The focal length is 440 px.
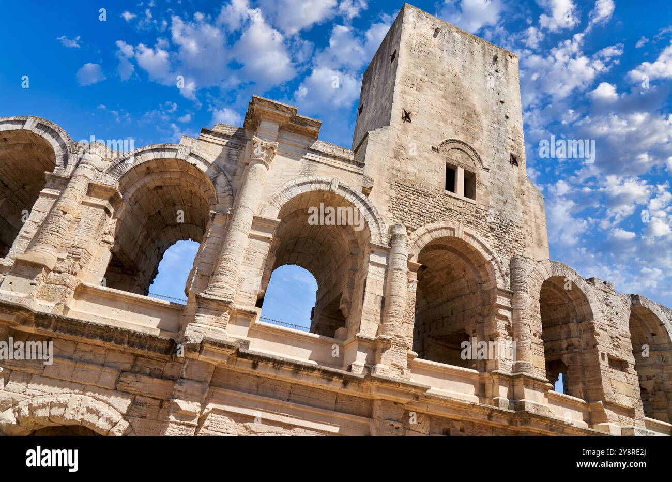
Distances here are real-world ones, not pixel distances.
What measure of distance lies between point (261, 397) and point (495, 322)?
6374 millimetres

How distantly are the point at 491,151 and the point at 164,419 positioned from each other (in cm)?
1244

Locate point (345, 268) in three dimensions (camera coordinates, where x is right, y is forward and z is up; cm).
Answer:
(27, 1221, -77)

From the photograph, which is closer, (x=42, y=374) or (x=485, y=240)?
(x=42, y=374)

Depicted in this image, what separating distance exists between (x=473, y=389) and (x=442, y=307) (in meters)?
3.30

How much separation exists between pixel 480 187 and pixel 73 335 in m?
11.6

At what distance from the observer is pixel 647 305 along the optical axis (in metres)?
14.6

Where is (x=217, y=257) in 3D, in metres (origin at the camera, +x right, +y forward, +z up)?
(-2.60, 9.67, -0.37)

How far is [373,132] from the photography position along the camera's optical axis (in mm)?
13047

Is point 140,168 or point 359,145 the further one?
point 359,145

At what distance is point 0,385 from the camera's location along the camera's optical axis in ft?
25.7

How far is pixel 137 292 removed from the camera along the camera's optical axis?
12758mm

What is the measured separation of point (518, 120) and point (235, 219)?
11.5m

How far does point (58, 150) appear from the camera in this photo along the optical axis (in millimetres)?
10539

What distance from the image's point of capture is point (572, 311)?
1341 centimetres

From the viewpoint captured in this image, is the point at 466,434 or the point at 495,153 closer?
the point at 466,434

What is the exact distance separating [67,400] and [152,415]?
4.93 ft

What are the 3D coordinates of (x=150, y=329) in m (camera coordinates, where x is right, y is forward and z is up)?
(-3.88, 9.19, -1.86)

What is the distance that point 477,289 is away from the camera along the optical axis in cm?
1237

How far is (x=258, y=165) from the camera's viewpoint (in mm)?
10578

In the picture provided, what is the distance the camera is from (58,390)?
804cm
